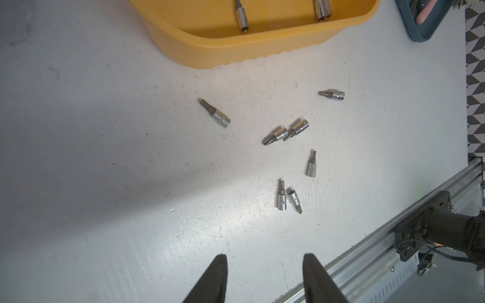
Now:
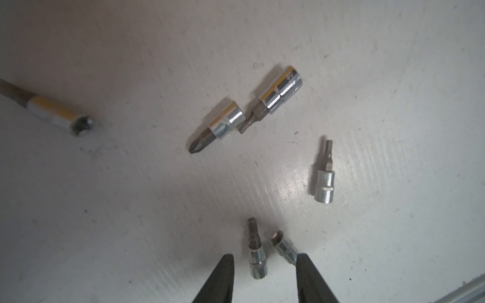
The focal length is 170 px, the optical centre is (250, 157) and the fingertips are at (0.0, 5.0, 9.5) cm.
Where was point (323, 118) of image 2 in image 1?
[312, 142]
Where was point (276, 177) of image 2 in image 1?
[293, 164]
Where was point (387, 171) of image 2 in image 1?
[334, 170]
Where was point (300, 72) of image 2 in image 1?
[308, 122]
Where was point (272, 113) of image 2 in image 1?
[296, 135]
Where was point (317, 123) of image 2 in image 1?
[310, 143]
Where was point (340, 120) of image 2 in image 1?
[318, 144]
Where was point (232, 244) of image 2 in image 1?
[270, 194]
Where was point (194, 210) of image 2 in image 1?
[257, 172]
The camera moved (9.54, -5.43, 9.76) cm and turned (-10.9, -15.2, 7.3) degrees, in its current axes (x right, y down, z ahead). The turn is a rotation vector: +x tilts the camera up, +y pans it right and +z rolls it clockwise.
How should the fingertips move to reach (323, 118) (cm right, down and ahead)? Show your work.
In image 1: (312, 142)
Lens distortion: small
Without the rotation = (312, 142) rotated by (10.9, 15.2, -7.3) degrees = (369, 91)
Shift in x = 369 - 323 = 46 px
Pixels from centre = 369 - 250 = 119 px
Depth = (focal length * move right - pixels from centre * move ahead) / shift = (170 * 9.54 - 119 * 9.76) / 46 = (1621.8 - 1161.44) / 46 = 460.36 / 46 = 10.0 cm
Right of the camera ~ 4.3 cm
Down from the camera ~ -2.1 cm
From the fingertips = (right, down, depth) - fingertips = (4.3, -2.1, 10.0) - (0.0, 5.0, 9.5) = (4.3, -7.1, 0.5) cm
Between the fingers? no
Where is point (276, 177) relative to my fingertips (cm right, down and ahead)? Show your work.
In image 1: (293, 164)
Lens distortion: small
Without the rotation = (293, 164) rotated by (10.9, 15.2, -7.3) degrees = (345, 121)
Shift in x = 345 - 276 = 69 px
Pixels from centre = 345 - 250 = 95 px
Depth = (focal length * move right - pixels from centre * move ahead) / shift = (170 * 9.54 - 95 * 9.76) / 69 = (1621.8 - 927.2) / 69 = 694.6 / 69 = 10.1 cm
Right of the camera = (x - centre x) * depth / focal length = (276 - 250) * 10.1 / 170 = 1.5 cm
Down from the camera = (y - centre y) * depth / focal length = (177 - 157) * 10.1 / 170 = 1.2 cm
From the fingertips = (right, down, depth) - fingertips = (1.5, 1.2, 10.1) - (0.0, 5.0, 9.5) = (1.5, -3.8, 0.6) cm
Between the fingers? no
